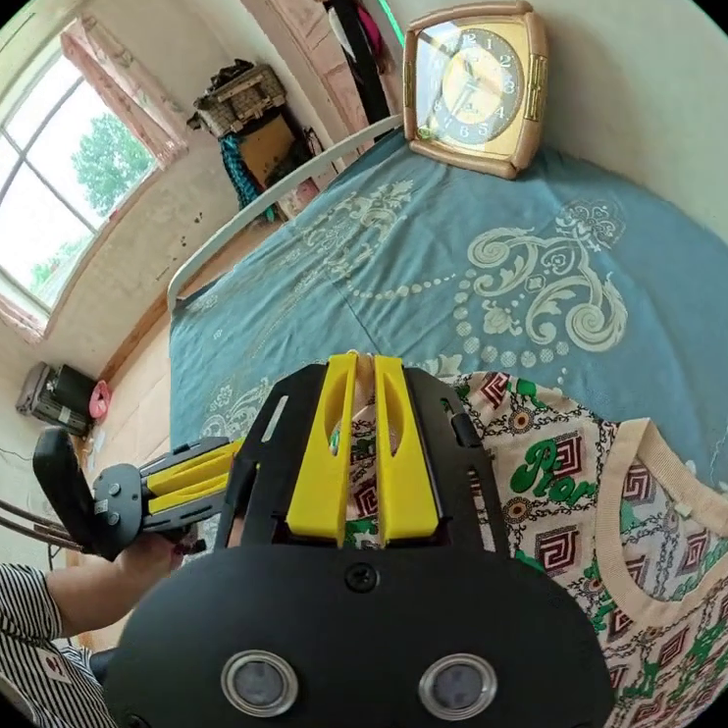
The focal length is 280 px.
The distance between the camera and the surface at [555, 289] comes out to 244 mm.
The distance between the camera and the surface at [542, 191] comes out to 309 mm.
The distance between the camera and the surface at [466, 384] comes out to 241 mm.
